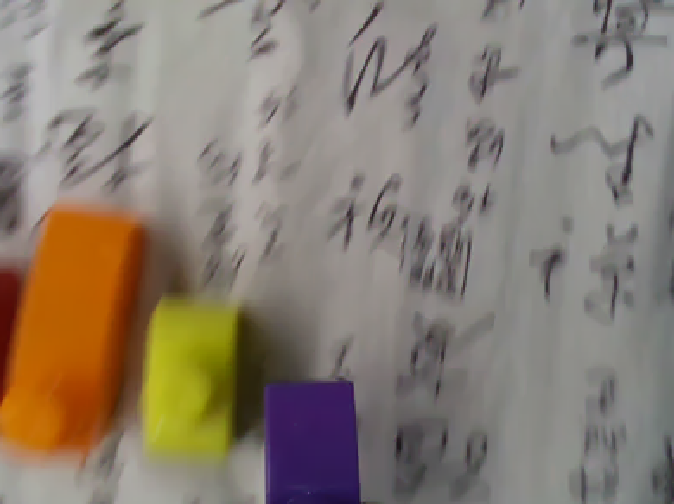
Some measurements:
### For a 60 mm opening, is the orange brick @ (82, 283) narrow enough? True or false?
true

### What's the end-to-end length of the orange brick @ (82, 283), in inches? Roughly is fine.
approx. 4 in

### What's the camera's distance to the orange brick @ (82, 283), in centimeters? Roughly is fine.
approx. 28 cm

